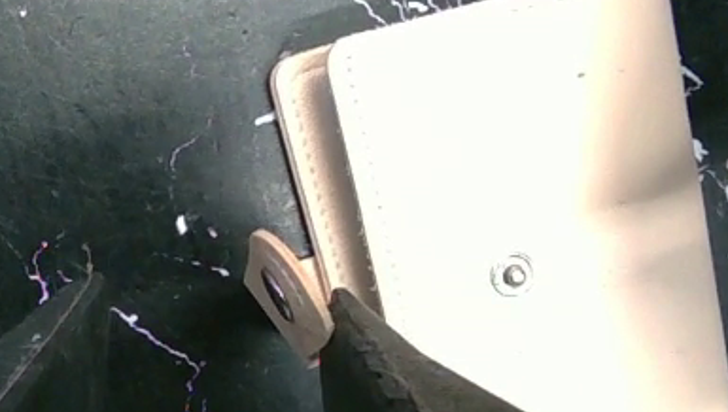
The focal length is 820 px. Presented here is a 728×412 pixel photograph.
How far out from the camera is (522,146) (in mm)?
164

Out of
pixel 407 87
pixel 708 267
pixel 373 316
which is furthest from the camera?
pixel 708 267

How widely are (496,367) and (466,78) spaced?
0.06 meters

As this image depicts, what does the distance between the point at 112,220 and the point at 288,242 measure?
0.04m

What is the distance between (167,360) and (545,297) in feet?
0.26

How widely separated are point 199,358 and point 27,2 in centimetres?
8.1

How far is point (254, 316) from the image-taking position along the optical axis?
0.17 metres

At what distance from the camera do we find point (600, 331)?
176 mm

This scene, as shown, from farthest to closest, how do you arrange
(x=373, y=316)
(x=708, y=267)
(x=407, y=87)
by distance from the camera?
1. (x=708, y=267)
2. (x=407, y=87)
3. (x=373, y=316)

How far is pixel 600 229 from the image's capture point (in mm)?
173

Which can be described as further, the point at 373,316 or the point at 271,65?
the point at 271,65

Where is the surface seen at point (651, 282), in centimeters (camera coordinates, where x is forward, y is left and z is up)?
(17.9, -5.7, -1.6)

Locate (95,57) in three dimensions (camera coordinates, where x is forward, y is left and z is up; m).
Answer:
(0.155, 0.053, 0.029)

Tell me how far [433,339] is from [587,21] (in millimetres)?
68

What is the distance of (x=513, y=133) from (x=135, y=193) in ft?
0.25

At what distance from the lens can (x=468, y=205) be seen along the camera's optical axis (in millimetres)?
161

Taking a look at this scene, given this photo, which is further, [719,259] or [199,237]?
[719,259]

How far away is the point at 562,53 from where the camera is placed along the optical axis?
16.5 centimetres

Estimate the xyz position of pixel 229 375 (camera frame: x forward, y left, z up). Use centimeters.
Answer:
(17.5, 2.9, -3.7)

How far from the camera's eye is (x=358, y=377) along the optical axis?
110 millimetres

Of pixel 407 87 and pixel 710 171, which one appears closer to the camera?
pixel 407 87

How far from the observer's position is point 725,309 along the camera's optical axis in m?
0.21

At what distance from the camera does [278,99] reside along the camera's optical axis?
164mm
